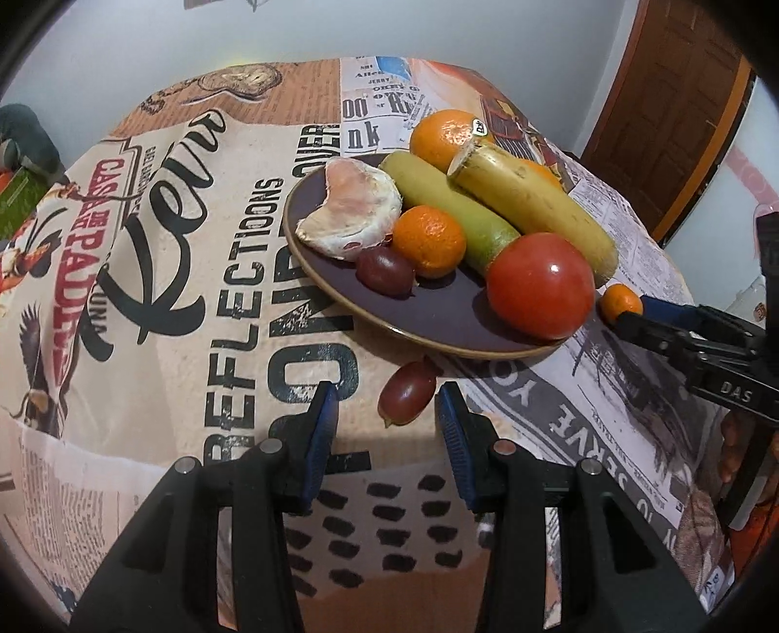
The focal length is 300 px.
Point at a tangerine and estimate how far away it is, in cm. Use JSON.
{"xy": [426, 233], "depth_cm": 13.4}
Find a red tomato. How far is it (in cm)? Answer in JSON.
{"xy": [539, 280], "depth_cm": 10.7}
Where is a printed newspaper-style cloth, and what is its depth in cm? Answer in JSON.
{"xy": [163, 324], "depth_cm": 12.7}
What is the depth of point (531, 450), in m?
0.11
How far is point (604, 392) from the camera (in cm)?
13.7
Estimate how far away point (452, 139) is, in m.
0.18
